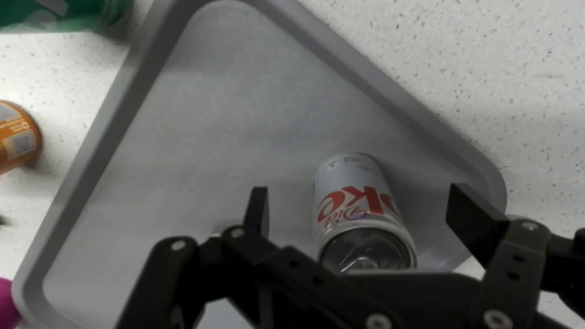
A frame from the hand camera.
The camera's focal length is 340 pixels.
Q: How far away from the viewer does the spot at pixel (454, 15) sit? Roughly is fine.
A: 23 centimeters.
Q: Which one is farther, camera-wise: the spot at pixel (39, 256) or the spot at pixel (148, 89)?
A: The spot at pixel (39, 256).
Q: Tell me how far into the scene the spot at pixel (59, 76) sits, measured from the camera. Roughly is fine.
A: 26 centimeters.
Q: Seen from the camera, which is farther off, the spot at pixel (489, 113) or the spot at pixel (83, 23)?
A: The spot at pixel (489, 113).
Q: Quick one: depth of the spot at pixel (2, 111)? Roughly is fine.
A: 26 centimeters.
